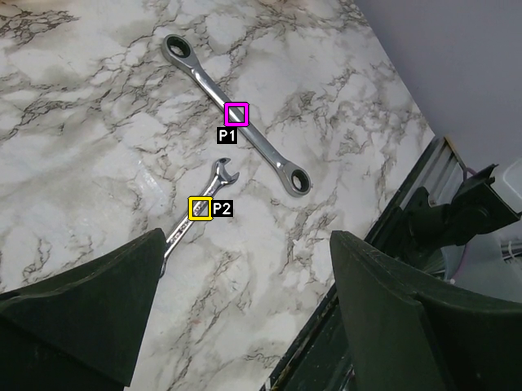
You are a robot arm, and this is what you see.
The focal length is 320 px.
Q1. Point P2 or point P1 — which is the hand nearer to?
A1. point P2

